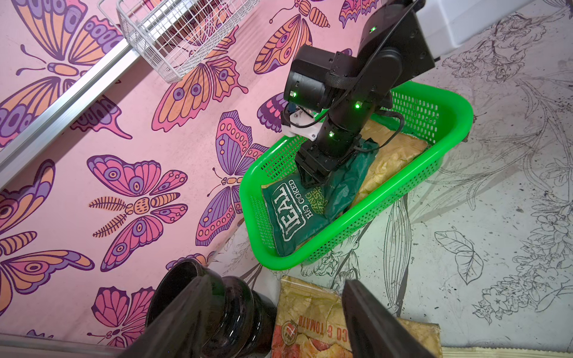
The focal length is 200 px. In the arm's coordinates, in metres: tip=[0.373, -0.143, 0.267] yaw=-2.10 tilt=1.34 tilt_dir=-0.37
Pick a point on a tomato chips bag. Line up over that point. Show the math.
Tomato chips bag: pixel (309, 325)
Going straight down, the gripper lands: below the picture
Error right in the picture: about -0.099 m
Error up in the picture: about 0.039 m
Picture right, in the arm's axes = (cos(yaw), sin(yaw)) = (cos(-2.10), sin(-2.10)) = (-0.505, -0.863)
Picture up, in the arm's axes = (-sin(yaw), cos(yaw)) = (0.863, -0.505)
Move = error right * picture right + error up * picture up = -0.099 * (-0.505, -0.863) + 0.039 * (0.863, -0.505) = (0.084, 0.066) m
Goal = tip + move = (0.373, -0.143) + (0.084, 0.066) = (0.457, -0.077) m
Distance to move = sqrt(0.084^2 + 0.066^2) = 0.107 m
Lined up already (within 0.02 m)? 0.107 >= 0.02, so no
